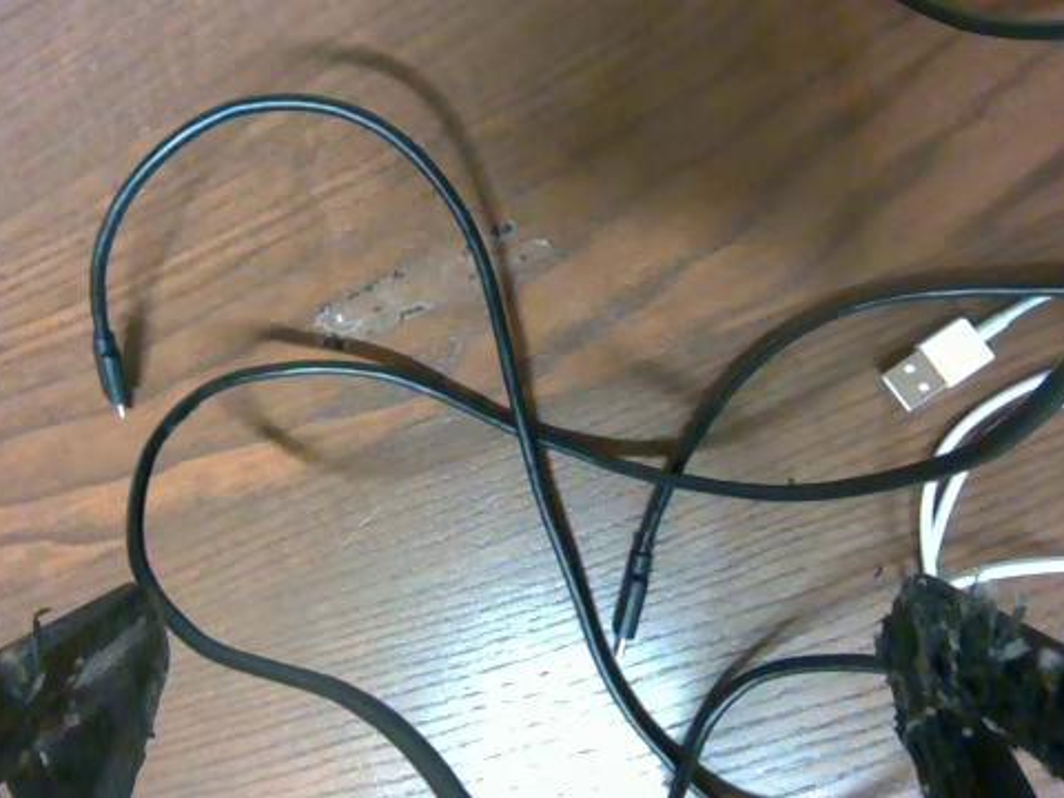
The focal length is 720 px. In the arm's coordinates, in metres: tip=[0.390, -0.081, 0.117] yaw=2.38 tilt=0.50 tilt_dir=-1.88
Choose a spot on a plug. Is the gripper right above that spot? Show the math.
Plug: at (949, 355)
Going straight down, the gripper lands at: (610, 518)
Offset right in the image ≈ 0.090 m
Offset up in the image ≈ 0.048 m
Image right, in the arm's axes = (cos(yaw), sin(yaw)) = (cos(2.38), sin(2.38)) = (-0.724, 0.690)
Image up, in the arm's axes = (-sin(yaw), cos(yaw)) = (-0.690, -0.724)
Move = offset right · image right + offset up · image up = 0.090 · (-0.724, 0.690) + 0.048 · (-0.690, -0.724) = (-0.098, 0.027) m
Target = tip + move = (0.390, -0.081) + (-0.098, 0.027) = (0.292, -0.054) m
Distance to move = √((-0.098)² + 0.027²) = 0.102 m
Lined up (within 0.02 m)? 0.102 ≥ 0.02, so no
